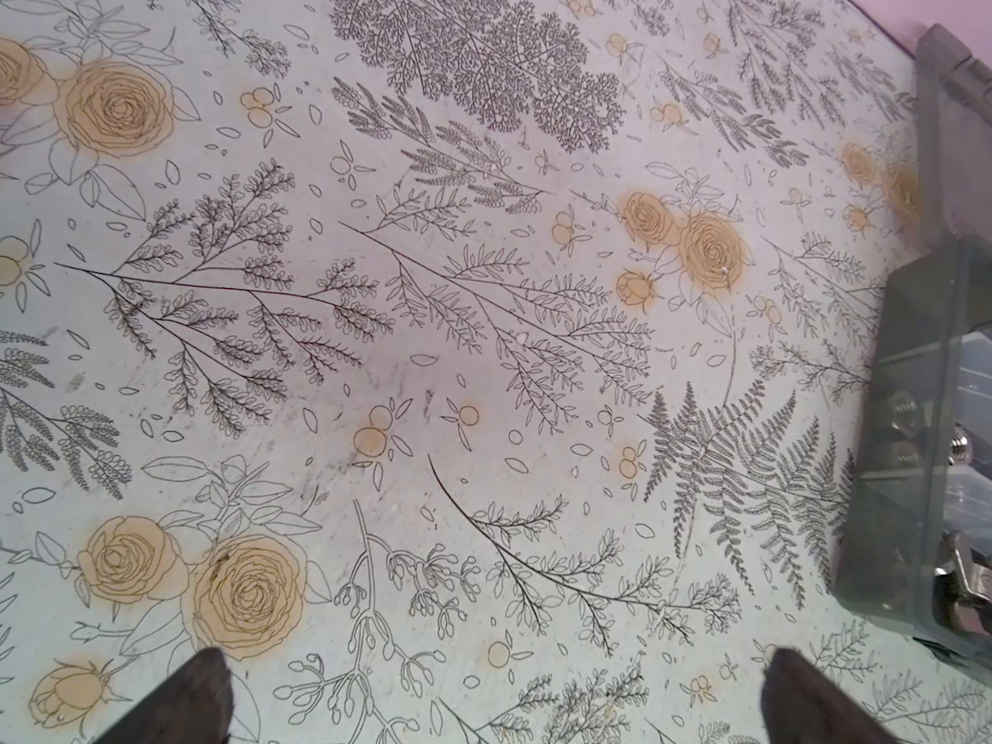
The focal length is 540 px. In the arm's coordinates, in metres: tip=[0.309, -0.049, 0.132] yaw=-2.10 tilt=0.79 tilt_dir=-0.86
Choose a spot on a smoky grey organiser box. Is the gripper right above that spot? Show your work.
Smoky grey organiser box: pixel (922, 529)
Spot straight below the gripper: (390, 597)
Gap right in the image ≈ 0.225 m
Gap up in the image ≈ 0.024 m
Image right, in the arm's axes = (cos(yaw), sin(yaw)) = (cos(-2.10), sin(-2.10)) = (-0.505, -0.863)
Image up, in the arm's axes = (-sin(yaw), cos(yaw)) = (0.863, -0.505)
Move = gap right × image right + gap up × image up = 0.225 × (-0.505, -0.863) + 0.024 × (0.863, -0.505) = (-0.093, -0.206) m
Target = tip + move = (0.309, -0.049) + (-0.093, -0.206) = (0.216, -0.255) m
Length of the move = √((-0.093)² + (-0.206)²) = 0.226 m
Lined up (within 0.02 m)? 0.226 ≥ 0.02, so no
